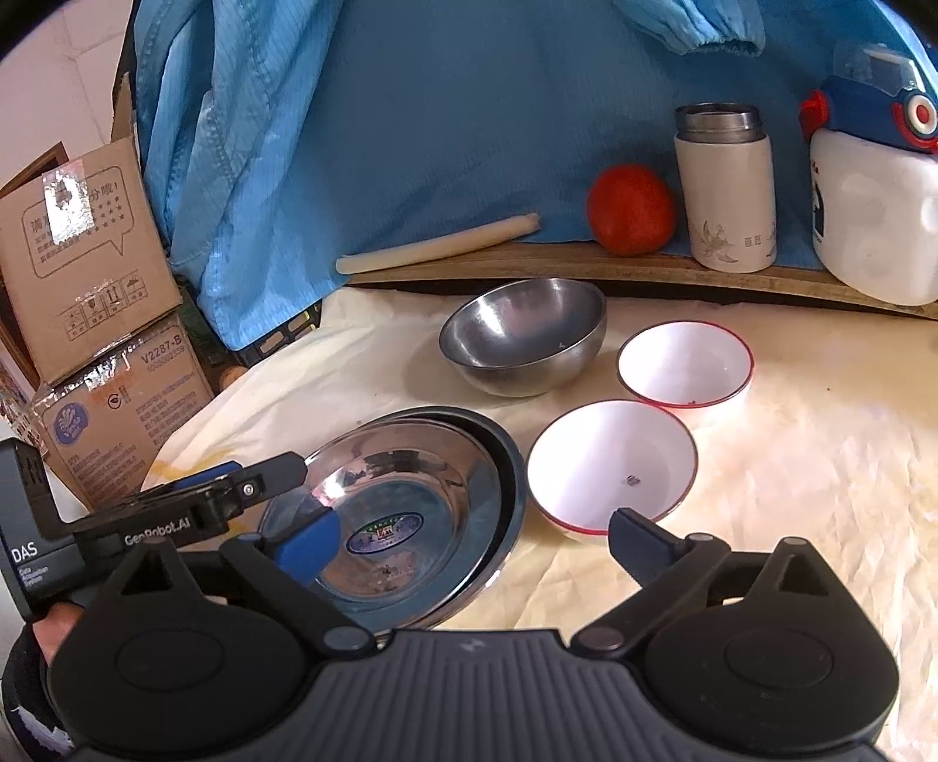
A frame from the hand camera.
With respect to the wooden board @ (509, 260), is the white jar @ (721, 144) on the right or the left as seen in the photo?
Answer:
Right.
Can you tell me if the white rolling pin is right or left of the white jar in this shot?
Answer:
Left.
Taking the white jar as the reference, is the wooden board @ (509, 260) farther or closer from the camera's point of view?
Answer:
Farther.
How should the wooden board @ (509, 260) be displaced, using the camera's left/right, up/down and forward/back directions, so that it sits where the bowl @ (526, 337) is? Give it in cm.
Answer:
Right: 1.1 centimeters, down: 7.3 centimeters, back: 2.2 centimeters.
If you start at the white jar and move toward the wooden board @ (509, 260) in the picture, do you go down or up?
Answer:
Down.
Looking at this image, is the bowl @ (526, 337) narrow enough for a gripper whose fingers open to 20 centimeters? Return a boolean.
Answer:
True
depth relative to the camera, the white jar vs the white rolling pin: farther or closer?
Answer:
Closer.
